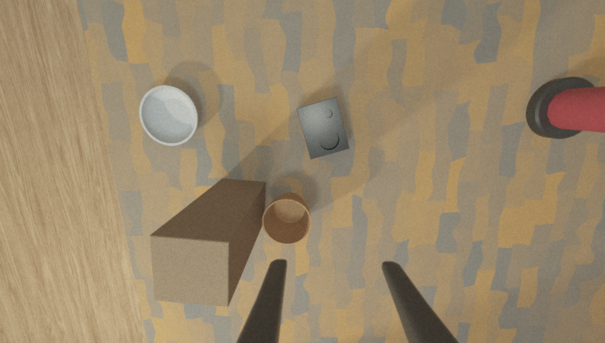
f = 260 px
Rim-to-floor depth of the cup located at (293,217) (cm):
5.7
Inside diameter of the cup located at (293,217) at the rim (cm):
7.1
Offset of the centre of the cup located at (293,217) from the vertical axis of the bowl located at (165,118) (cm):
24.2
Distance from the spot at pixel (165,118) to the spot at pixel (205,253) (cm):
27.2
